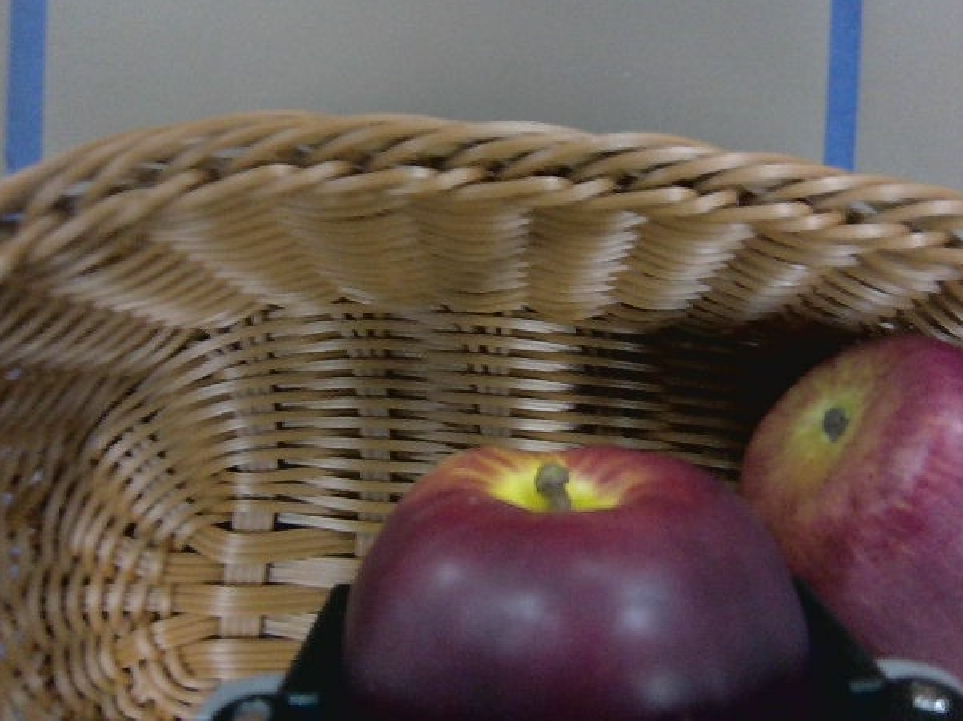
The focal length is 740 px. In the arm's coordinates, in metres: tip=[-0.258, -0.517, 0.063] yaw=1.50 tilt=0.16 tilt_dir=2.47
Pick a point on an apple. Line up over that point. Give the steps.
Apple: at (589, 584)
Going straight down, the gripper lands at: (563, 605)
Offset right in the picture ~ 0.000 m
Offset up in the picture ~ 0.014 m
Picture right, in the arm's axes = (cos(yaw), sin(yaw)) = (cos(1.50), sin(1.50)) = (0.071, 0.997)
Picture up, in the arm's axes = (-sin(yaw), cos(yaw)) = (-0.997, 0.071)
Move = offset right * picture right + offset up * picture up = 0.000 * (0.071, 0.997) + 0.014 * (-0.997, 0.071) = (-0.014, 0.001) m
Target = tip + move = (-0.258, -0.517) + (-0.014, 0.001) = (-0.272, -0.516) m
Length of the move = sqrt((-0.014)**2 + 0.001**2) = 0.014 m
Lined up to begin with (within 0.02 m)? 0.014 < 0.02, so yes
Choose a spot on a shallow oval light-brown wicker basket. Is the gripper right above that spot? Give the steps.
Shallow oval light-brown wicker basket: at (261, 314)
Going straight down, the gripper lands at: (563, 605)
Offset right in the picture ~ -0.072 m
Offset up in the picture ~ 0.067 m
Picture right, in the arm's axes = (cos(yaw), sin(yaw)) = (cos(1.50), sin(1.50)) = (0.071, 0.997)
Picture up, in the arm's axes = (-sin(yaw), cos(yaw)) = (-0.997, 0.071)
Move = offset right * picture right + offset up * picture up = -0.072 * (0.071, 0.997) + 0.067 * (-0.997, 0.071) = (-0.072, -0.067) m
Target = tip + move = (-0.258, -0.517) + (-0.072, -0.067) = (-0.330, -0.584) m
Length of the move = sqrt((-0.072)**2 + (-0.067)**2) = 0.098 m
Lined up (within 0.02 m)? 0.098 >= 0.02, so no
